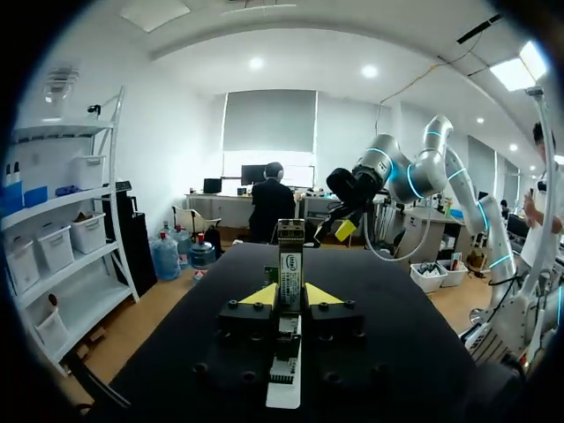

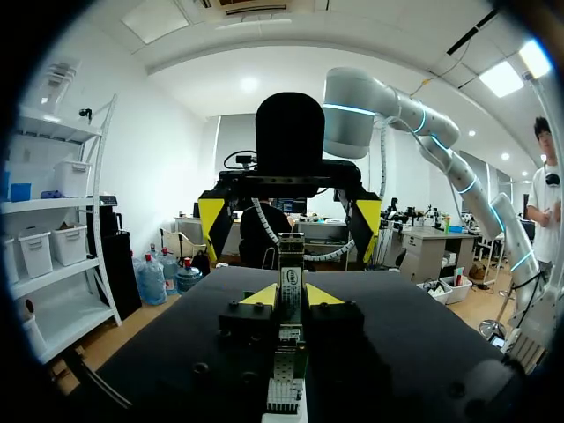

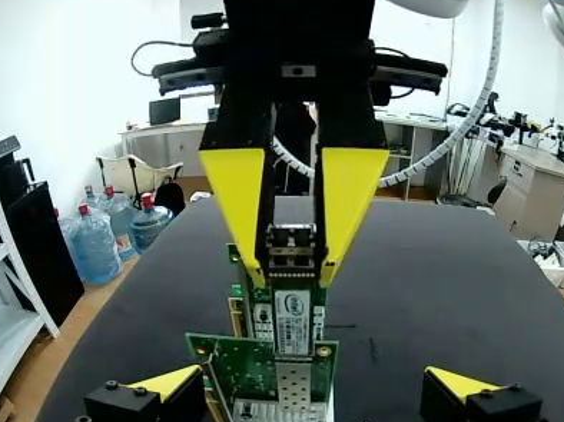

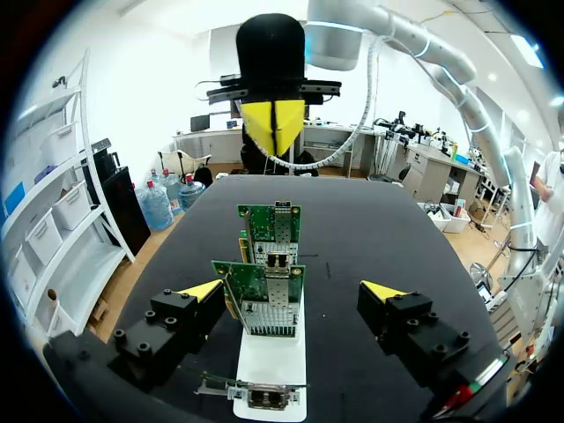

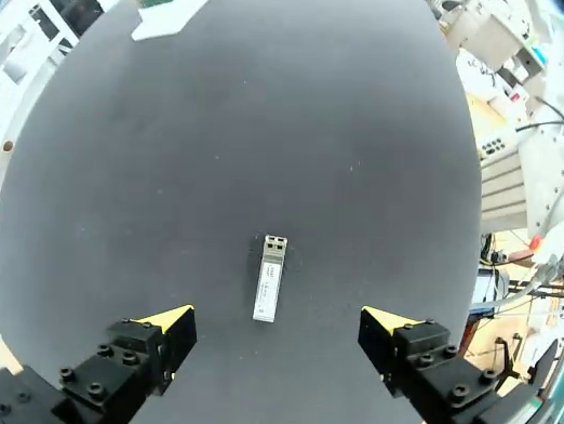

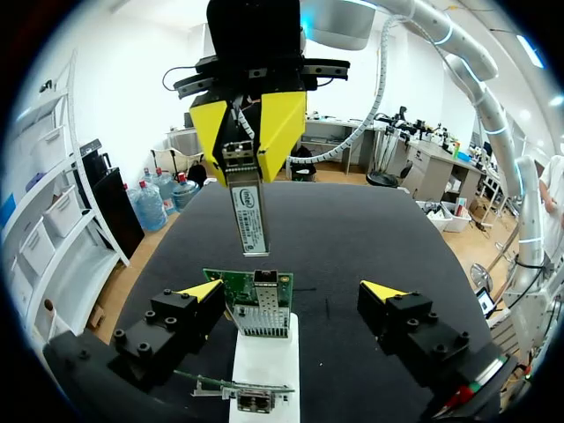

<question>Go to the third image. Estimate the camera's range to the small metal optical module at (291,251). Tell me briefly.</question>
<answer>That's 0.09 m.</answer>
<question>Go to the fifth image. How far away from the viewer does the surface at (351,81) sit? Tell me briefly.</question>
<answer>About 0.18 m from the camera.</answer>
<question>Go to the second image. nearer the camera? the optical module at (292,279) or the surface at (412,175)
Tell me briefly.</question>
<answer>The optical module at (292,279), by the look of it.</answer>
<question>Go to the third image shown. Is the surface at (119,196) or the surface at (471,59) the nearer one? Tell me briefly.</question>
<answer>The surface at (119,196) is closer.</answer>
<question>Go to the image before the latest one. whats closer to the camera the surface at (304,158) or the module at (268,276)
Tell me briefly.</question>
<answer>The nearer one is the module at (268,276).</answer>
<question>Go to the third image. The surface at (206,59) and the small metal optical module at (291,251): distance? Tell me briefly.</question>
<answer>About 0.11 m apart.</answer>
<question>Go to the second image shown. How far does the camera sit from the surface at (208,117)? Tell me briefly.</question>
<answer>Depth: 2.97 m.</answer>
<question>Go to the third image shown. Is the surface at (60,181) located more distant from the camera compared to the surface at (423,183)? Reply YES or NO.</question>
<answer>NO.</answer>
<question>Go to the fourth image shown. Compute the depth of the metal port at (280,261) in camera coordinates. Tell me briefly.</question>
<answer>Roughly 0.11 m.</answer>
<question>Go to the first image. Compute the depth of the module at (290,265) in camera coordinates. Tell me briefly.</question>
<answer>It's roughly 0.10 m from the lens.</answer>
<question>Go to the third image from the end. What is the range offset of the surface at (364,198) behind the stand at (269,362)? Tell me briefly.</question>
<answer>Something like 0.36 m.</answer>
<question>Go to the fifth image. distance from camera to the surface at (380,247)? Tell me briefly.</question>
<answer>Depth: 0.15 m.</answer>
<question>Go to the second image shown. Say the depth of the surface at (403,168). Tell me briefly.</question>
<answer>Close to 2.76 m.</answer>
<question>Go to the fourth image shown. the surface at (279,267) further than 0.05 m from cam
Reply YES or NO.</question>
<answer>YES.</answer>
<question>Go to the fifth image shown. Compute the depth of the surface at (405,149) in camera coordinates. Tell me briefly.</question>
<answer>Around 0.17 m.</answer>
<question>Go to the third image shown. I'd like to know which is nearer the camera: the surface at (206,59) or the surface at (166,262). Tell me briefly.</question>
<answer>the surface at (206,59)</answer>
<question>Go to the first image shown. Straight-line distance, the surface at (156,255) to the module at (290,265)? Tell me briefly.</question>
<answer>Best guess: 1.94 m.</answer>
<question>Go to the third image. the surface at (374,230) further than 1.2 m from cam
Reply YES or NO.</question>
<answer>NO.</answer>
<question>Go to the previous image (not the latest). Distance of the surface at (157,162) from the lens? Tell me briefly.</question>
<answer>Depth: 0.16 m.</answer>
